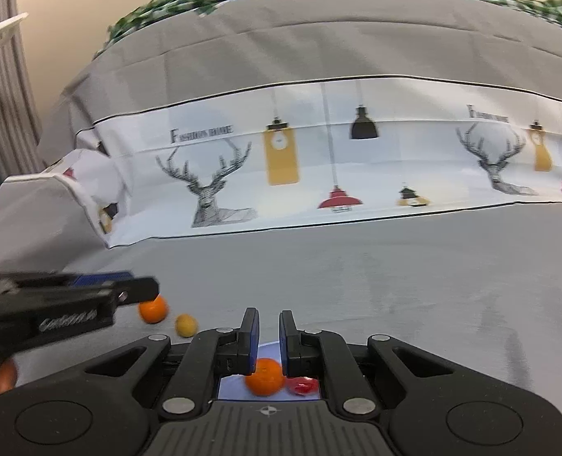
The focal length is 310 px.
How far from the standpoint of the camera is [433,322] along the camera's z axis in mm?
302

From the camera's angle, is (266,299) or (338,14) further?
(338,14)

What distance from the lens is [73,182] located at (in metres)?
0.458

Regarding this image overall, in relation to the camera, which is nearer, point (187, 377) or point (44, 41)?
point (187, 377)

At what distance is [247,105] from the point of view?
56.9 cm

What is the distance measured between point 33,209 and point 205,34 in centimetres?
46.9

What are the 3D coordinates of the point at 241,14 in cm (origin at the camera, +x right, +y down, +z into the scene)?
(-7.6, -43.9, 51.5)

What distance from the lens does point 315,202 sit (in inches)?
22.27

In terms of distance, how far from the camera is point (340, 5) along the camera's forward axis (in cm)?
49.2

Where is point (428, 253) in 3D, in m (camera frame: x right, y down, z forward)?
(0.213, 0.035, 0.405)

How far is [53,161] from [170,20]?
0.472 metres

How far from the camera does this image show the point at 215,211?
58.3 centimetres

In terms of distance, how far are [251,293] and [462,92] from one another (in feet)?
1.854

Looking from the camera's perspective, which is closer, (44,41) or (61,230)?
(61,230)

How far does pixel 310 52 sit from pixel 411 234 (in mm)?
387

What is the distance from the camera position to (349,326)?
32.1 cm

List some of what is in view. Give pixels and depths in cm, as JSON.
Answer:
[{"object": "red fruit", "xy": [302, 386], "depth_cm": 25.1}, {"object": "pale blue plate", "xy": [232, 390], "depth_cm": 26.3}, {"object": "small yellow fruit", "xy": [185, 325], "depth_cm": 33.0}]

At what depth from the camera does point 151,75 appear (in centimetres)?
55.8
